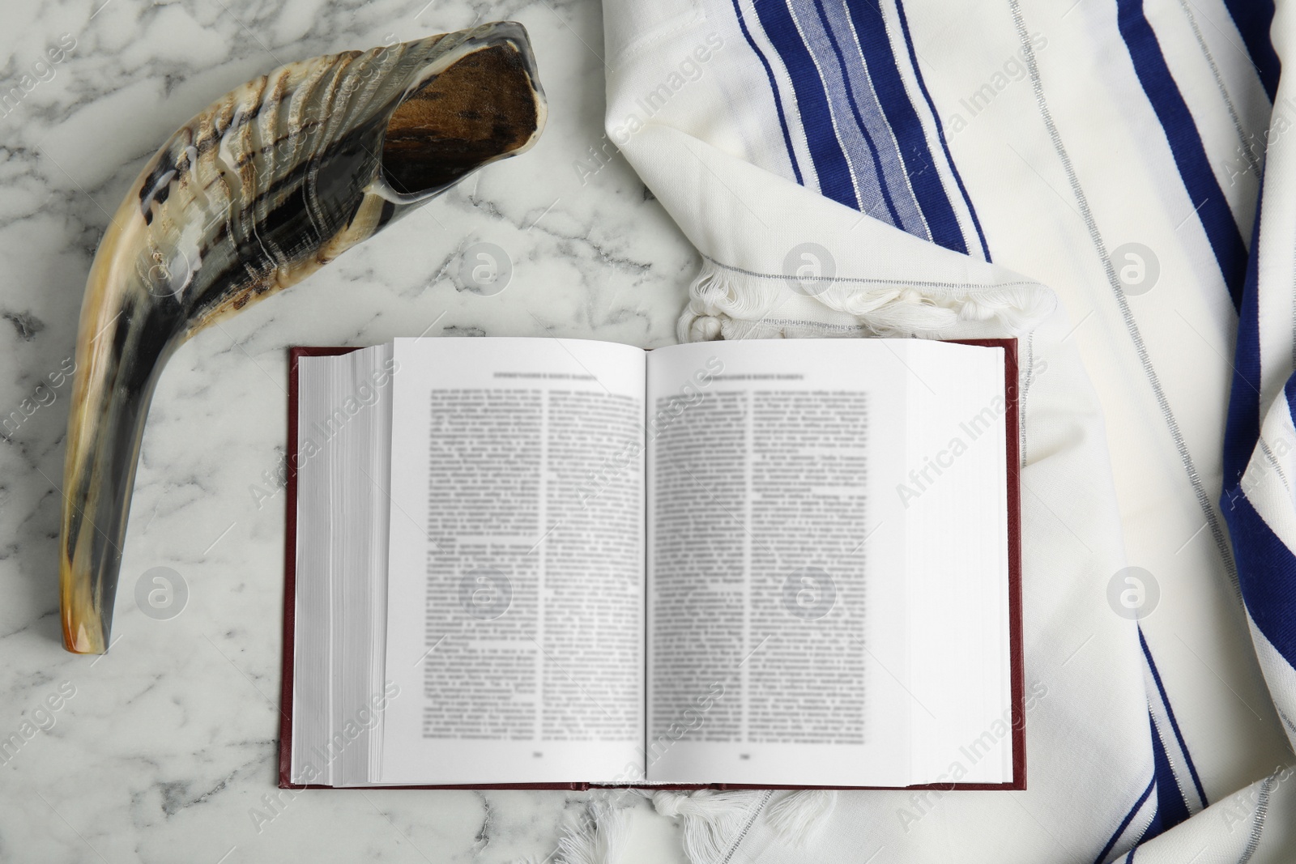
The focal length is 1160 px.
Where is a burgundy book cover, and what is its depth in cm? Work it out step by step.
Location: (585, 785)
Opposite edges: (284, 598), (1021, 583)
Apparent size = √((1021 - 284)² + (598 - 583)²) = 737 px
Real size ≈ 29.0 cm
Distance from the camera = focal length · real size / apparent size = 1160 · 29.0 / 737 = 45.6 cm
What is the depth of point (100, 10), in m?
0.485
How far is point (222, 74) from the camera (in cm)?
48.3
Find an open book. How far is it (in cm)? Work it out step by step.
Location: (654, 566)
Opposite edges: (291, 566), (1016, 566)
Apparent size = 1016 - 291 = 725 px
Real size ≈ 27.9 cm
Distance from the camera = focal length · real size / apparent size = 1160 · 27.9 / 725 = 44.6 cm
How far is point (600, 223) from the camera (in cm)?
48.5
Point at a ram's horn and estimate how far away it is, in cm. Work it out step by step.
Location: (262, 240)
Opposite edges: (60, 587), (500, 22)
Apparent size = √((500 - 60)² + (587 - 22)²) = 716 px
Real size ≈ 27.1 cm
Distance from the camera = focal length · real size / apparent size = 1160 · 27.1 / 716 = 43.9 cm
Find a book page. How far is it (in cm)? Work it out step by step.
Location: (515, 563)
Opposite edges: (511, 781), (518, 338)
Apparent size = √((518 - 511)² + (781 - 338)²) = 443 px
Real size ≈ 17.0 cm
Distance from the camera = focal length · real size / apparent size = 1160 · 17.0 / 443 = 44.5 cm
